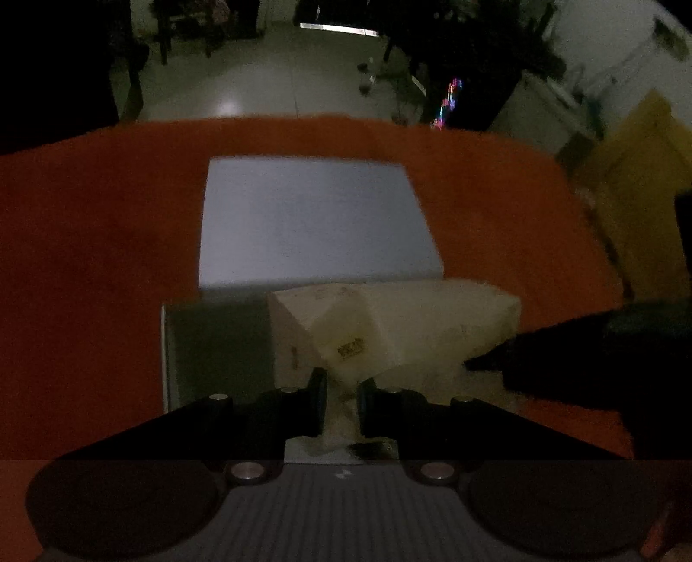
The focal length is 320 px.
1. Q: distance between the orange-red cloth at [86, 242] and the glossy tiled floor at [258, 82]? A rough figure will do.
The distance is about 172 cm.
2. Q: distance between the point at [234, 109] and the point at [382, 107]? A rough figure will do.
The distance is about 87 cm.
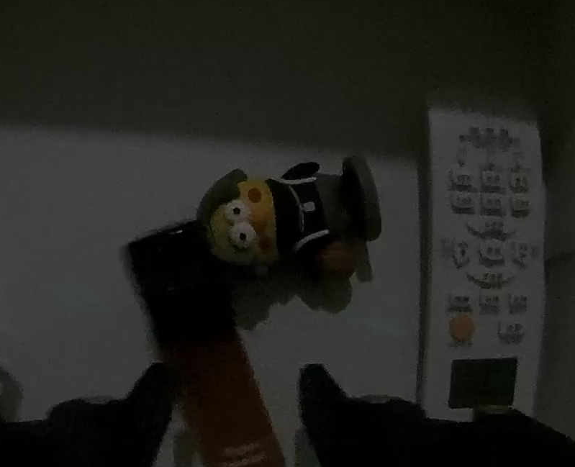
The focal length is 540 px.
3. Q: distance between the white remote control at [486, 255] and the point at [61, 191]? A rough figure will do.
The distance is about 17 cm.
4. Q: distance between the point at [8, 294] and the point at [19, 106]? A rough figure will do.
The distance is about 9 cm.
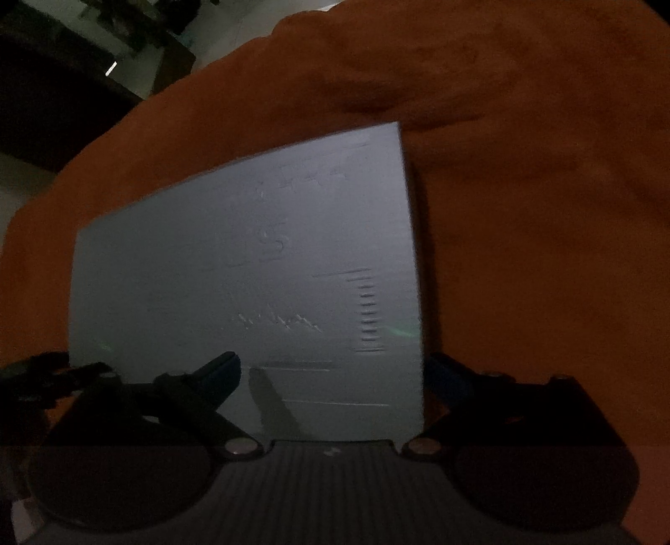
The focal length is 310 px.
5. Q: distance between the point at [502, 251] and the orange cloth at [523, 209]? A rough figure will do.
The distance is about 3 cm.
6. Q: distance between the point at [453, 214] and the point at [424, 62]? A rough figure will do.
The distance is about 12 cm.
